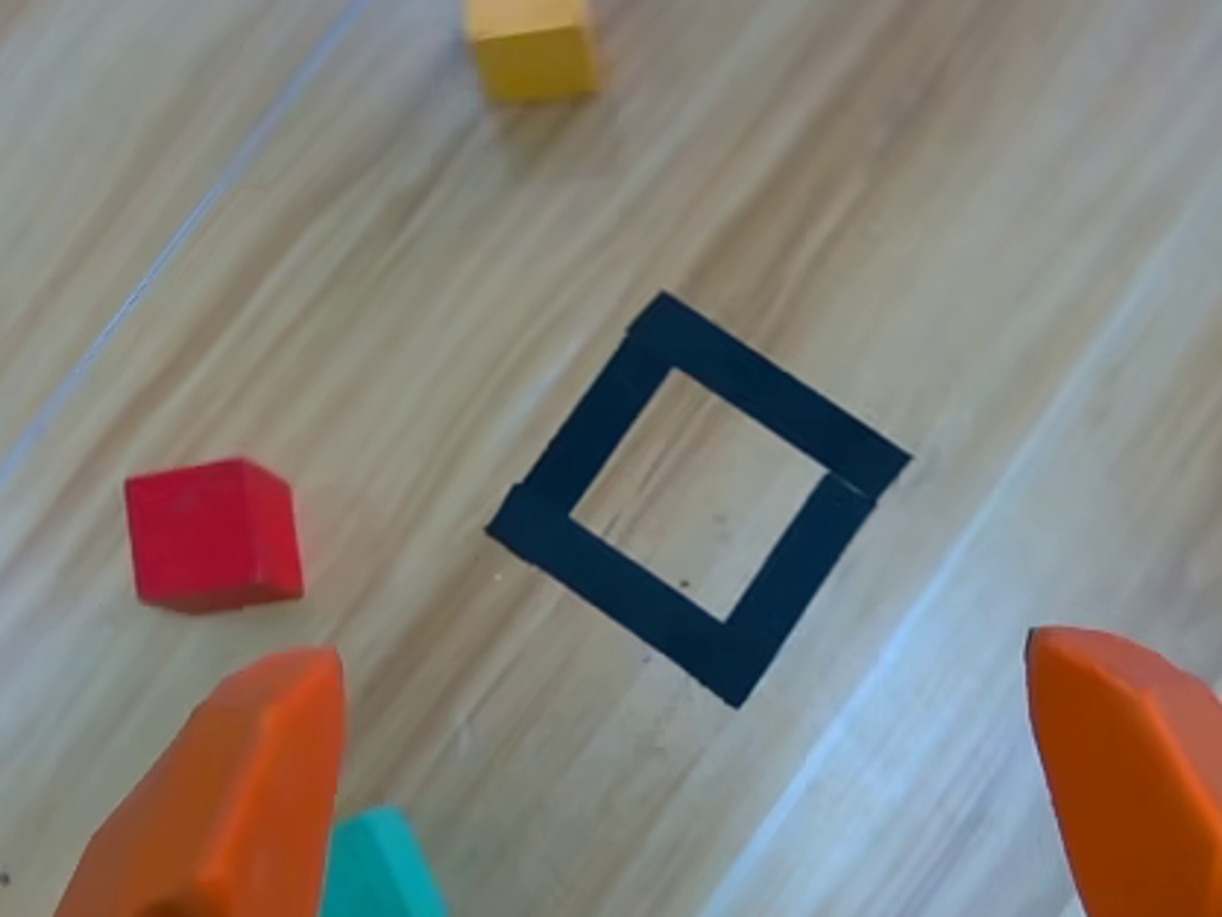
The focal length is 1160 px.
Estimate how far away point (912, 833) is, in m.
0.366
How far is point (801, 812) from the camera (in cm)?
36.9
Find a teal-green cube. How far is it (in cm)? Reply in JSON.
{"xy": [379, 906], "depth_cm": 33.6}
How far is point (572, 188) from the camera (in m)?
0.400
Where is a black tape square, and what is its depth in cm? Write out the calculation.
Location: (731, 651)
Endpoints: (574, 409), (822, 581)
Size in pixels = sqrt((822 - 574)**2 + (581 - 409)**2) = 302 px
Physical size ~ 10.1 cm
Depth = focal length * physical size / size in pixels = 1160 * 10.1 / 302 = 38.8 cm
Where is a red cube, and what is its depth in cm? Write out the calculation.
Location: (212, 525)
Endpoints: (133, 549), (293, 525)
Size in pixels = sqrt((293 - 133)**2 + (549 - 525)**2) = 162 px
Physical size ~ 5.0 cm
Depth = focal length * physical size / size in pixels = 1160 * 5.0 / 162 = 35.8 cm
